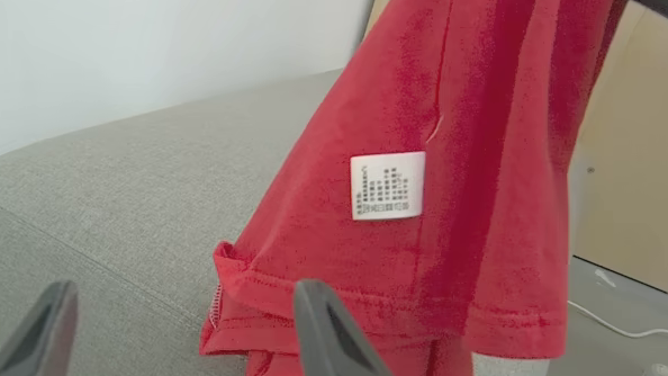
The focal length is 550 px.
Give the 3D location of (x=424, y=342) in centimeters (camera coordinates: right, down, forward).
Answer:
(4.2, 7.2, 26.3)

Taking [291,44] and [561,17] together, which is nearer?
[561,17]

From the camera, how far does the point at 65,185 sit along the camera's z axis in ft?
1.48

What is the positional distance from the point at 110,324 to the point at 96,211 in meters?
0.11

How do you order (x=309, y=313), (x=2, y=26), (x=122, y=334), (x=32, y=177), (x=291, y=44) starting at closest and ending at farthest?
(x=309, y=313) < (x=122, y=334) < (x=32, y=177) < (x=2, y=26) < (x=291, y=44)

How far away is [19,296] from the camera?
39.0cm

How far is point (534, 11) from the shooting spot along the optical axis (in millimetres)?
239

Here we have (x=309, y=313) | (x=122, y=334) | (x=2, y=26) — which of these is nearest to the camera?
(x=309, y=313)

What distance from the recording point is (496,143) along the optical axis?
0.25 meters

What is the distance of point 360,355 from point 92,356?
34.8 centimetres

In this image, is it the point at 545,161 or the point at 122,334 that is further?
the point at 122,334

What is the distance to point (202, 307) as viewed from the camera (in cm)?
37.7

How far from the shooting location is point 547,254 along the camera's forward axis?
0.24 meters

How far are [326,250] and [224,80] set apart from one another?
2.826ft

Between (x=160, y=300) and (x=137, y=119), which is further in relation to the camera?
(x=137, y=119)

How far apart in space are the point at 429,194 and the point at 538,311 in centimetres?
6.3

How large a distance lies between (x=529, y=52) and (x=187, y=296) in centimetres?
26.0

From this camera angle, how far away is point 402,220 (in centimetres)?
25.6

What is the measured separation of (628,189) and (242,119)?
817 mm

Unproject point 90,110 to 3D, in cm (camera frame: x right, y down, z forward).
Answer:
(-34.3, -11.7, 75.1)

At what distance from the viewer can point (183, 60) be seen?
0.92 meters

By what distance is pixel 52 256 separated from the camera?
0.40 meters

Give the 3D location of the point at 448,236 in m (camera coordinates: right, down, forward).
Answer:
(0.048, 0.022, 0.257)
